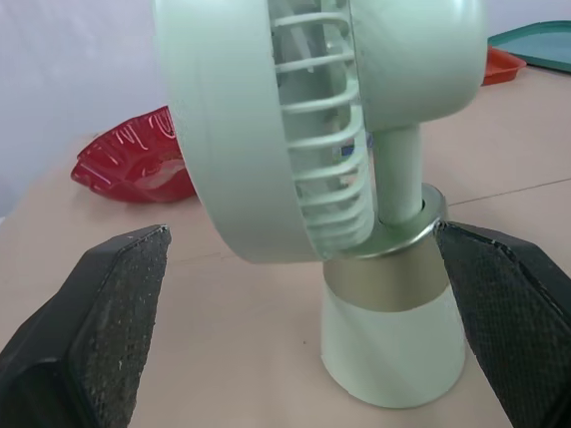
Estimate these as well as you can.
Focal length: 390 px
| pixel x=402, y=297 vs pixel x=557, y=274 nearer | pixel x=557, y=274 |
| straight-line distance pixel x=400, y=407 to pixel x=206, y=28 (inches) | 8 |
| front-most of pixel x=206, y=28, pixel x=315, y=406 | pixel x=206, y=28 |
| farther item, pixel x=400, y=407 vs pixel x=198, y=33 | pixel x=400, y=407 |
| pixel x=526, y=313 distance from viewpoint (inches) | 3 |
